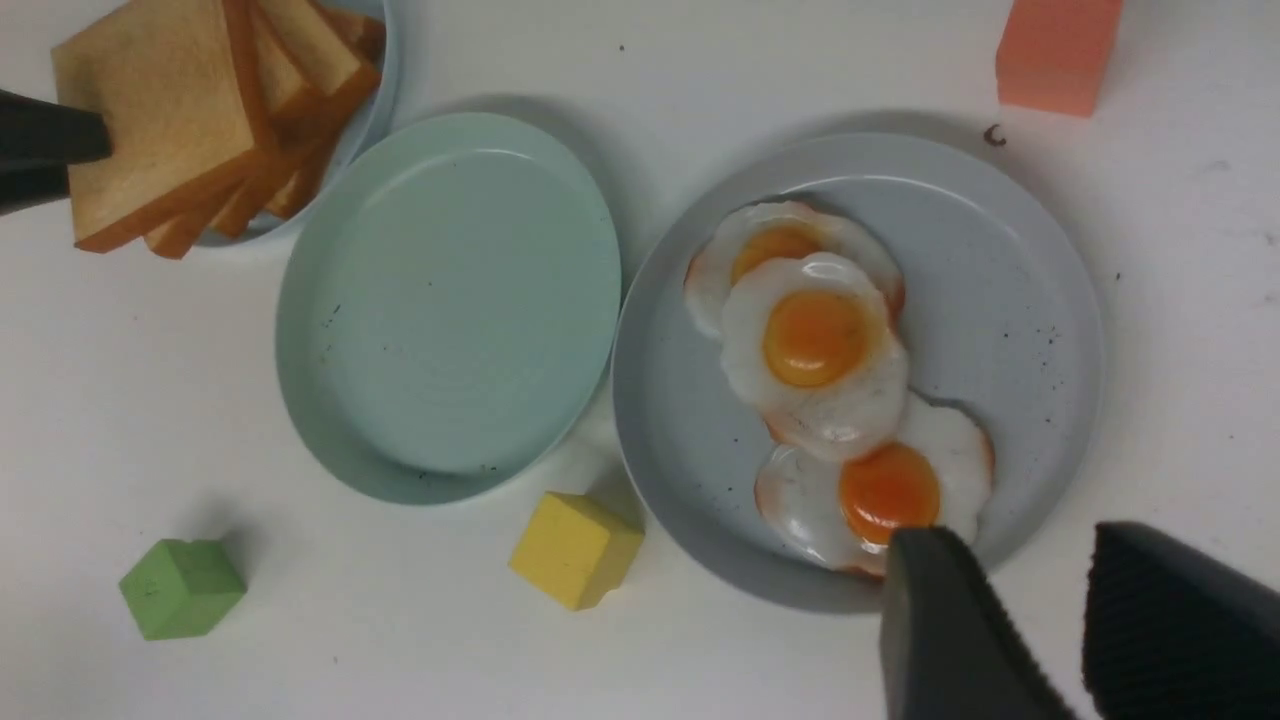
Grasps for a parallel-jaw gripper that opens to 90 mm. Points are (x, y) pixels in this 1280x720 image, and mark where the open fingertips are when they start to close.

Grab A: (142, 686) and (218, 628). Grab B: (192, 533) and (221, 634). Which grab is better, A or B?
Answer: B

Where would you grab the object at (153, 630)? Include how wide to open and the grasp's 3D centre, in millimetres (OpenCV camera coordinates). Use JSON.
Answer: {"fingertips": [[153, 653], [250, 526]], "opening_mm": 85, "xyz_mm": [-229, 107, 456]}

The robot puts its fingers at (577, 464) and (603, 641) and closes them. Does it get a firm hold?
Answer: Yes

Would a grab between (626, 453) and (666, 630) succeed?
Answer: No

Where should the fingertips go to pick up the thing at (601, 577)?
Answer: [[542, 635], [636, 462]]

